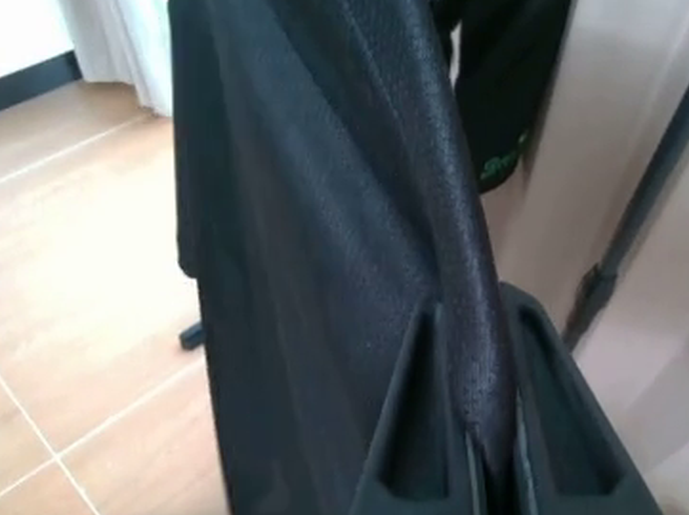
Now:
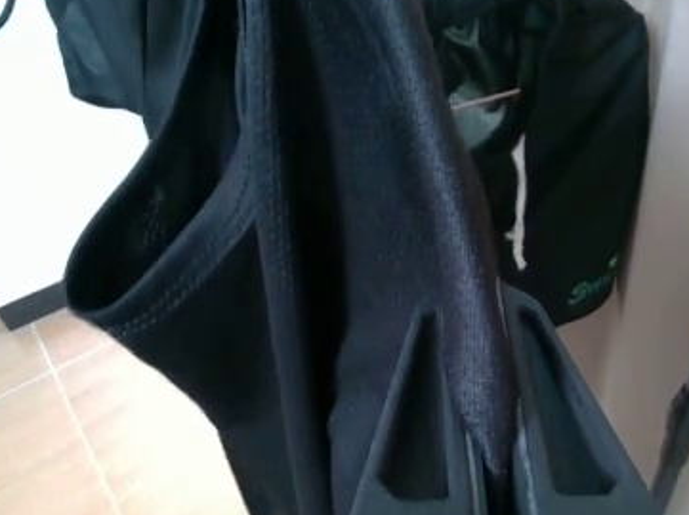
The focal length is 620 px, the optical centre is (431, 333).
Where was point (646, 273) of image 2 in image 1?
[553, 151]
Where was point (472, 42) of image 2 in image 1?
out of view
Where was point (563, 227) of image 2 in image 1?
[485, 103]
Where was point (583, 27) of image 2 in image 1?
out of view
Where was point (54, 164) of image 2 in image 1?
out of view
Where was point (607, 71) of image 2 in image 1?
out of view
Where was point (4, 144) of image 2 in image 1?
out of view
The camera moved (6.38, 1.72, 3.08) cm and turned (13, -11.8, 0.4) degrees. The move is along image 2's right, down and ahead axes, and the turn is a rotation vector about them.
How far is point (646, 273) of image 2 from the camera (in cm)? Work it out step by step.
Same point in image 1: (553, 151)
Lens distortion: small
Corrected for the turn = (553, 151) rotated by (-13, 11.8, -0.4) degrees = (685, 289)
Shift in x = 685 − 646 = 39 px
Pixels from centre = 685 − 431 = 254 px
Depth = (focal length × move right − pixels from centre × move ahead) / shift = (620 × 6.38 − 254 × 3.08) / 39 = (3955.6 − 782.32) / 39 = 3173.28 / 39 = 81.4 cm
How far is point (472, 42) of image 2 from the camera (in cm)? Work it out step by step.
Same point in image 1: out of view, so can't triangulate
Depth ≈ 59.6 cm
